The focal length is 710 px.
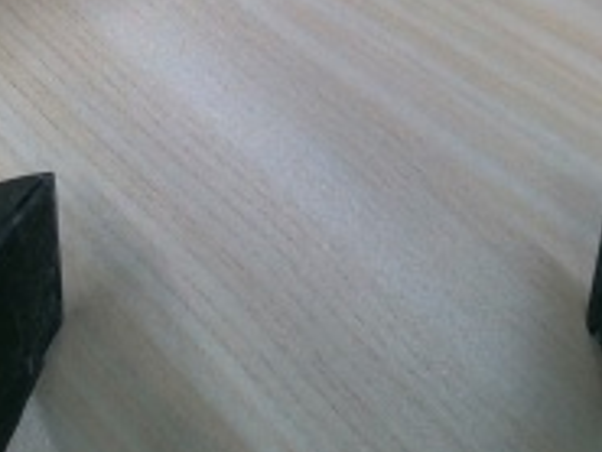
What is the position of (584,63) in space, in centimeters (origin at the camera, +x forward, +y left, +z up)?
(12.6, -5.0, 2.9)

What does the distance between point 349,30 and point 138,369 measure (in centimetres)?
6.9

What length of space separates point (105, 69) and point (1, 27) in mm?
22

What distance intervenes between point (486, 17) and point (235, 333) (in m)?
0.074

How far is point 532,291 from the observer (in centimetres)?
10.9

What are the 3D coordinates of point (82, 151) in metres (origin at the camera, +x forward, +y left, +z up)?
(0.114, 0.036, 0.012)

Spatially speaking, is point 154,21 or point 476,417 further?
point 154,21

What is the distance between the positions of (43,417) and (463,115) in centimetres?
8.1

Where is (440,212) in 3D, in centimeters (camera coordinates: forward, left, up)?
(11.3, -2.2, 0.2)

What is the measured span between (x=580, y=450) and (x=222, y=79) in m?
0.078

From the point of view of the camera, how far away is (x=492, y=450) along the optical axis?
9.9 centimetres

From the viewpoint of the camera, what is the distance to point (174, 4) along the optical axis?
12.7cm

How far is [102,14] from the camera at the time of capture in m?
0.125

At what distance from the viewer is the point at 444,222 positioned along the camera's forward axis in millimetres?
112

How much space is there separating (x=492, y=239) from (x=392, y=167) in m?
0.019

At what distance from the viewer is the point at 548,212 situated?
0.114 metres

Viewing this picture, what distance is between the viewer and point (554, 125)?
0.121 meters

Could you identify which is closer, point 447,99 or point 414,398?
point 414,398

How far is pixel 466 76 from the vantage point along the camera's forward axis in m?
0.124

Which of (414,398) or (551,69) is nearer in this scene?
(414,398)

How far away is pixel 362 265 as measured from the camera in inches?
4.29
